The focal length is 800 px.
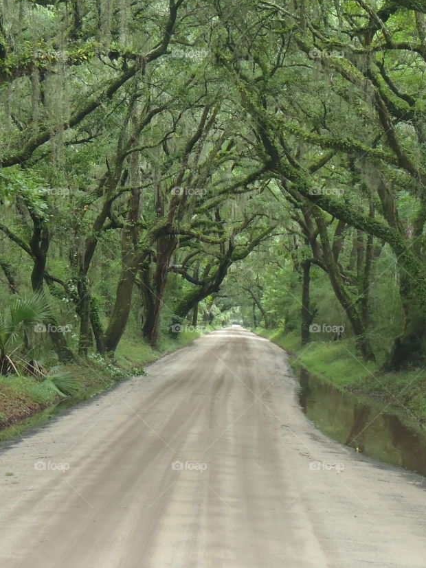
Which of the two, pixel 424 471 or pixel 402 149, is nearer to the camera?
pixel 424 471

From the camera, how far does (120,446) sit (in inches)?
501

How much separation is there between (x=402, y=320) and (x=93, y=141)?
36.3 feet

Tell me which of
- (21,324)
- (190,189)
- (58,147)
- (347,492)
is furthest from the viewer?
(190,189)

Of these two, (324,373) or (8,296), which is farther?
(324,373)

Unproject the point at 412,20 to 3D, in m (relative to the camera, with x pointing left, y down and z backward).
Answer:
(-4.44, -5.88, -18.03)

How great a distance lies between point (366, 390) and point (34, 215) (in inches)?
439

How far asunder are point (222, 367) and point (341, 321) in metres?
6.74

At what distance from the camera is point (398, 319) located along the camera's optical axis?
25863 mm

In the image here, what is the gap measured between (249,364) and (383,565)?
27665 mm

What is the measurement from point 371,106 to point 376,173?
187 cm

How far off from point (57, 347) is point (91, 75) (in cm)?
824

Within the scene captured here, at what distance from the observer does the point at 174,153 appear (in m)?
28.6

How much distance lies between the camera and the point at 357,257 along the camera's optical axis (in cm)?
3195

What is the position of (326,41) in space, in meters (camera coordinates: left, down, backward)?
(-2.36, -5.08, -16.86)

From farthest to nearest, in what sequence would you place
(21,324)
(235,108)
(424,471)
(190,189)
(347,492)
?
(190,189), (235,108), (21,324), (424,471), (347,492)

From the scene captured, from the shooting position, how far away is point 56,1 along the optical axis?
11.9 meters

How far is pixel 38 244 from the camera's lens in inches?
860

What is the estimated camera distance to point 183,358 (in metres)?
36.6

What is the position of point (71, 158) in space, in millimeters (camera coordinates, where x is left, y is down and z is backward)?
(3750, -3340, -21023)

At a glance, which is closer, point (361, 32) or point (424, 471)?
point (424, 471)

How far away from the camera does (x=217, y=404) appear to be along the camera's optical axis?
19.2 m

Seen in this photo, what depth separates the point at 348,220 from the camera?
19023mm
